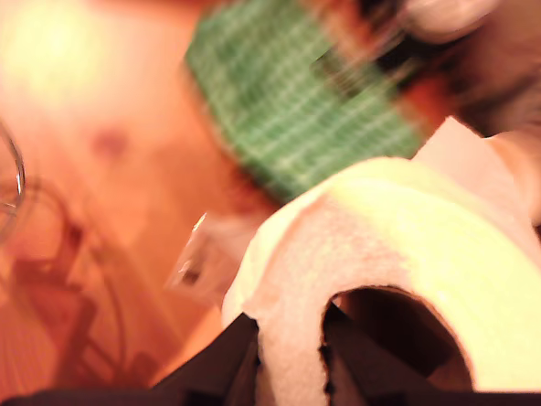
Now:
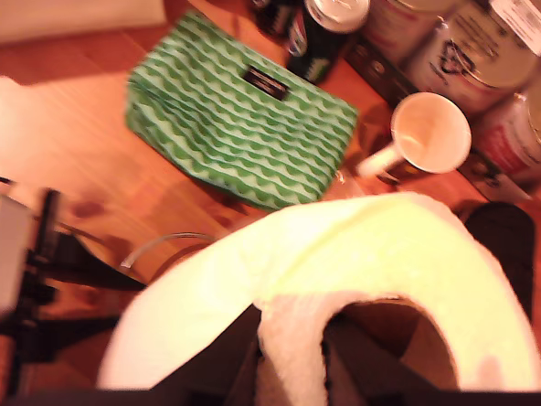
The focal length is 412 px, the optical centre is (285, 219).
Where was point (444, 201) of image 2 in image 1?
hidden
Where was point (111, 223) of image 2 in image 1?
[128, 162]
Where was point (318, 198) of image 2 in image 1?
hidden
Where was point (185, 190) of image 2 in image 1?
[215, 156]
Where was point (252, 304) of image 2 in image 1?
moved
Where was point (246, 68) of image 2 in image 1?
[323, 54]
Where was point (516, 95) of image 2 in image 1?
out of view
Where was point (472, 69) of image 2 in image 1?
out of view
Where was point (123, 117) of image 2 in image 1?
[181, 63]
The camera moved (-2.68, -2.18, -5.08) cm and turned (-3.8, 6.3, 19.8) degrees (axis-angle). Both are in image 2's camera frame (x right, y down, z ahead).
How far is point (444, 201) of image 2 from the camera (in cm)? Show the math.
Match in image 1: hidden, so can't triangulate
Estimated depth: about 50.0 cm
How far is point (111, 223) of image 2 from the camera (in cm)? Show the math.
Match in image 1: (128, 162)
Lens distortion: small
Without the rotation = (128, 162) rotated by (3.8, -6.3, -19.8) degrees = (57, 199)
Parallax in x = 57 - 111 = -54 px
Pixels from centre = 57 - 285 = -228 px
Depth = (focal length * move right - pixels from centre * move ahead) / parallax = (412 * (-2.68) - (-228) * (-5.08)) / (-54) = (-1104.16 - 1158.24) / (-54) = -2262.4 / (-54) = 41.9 cm
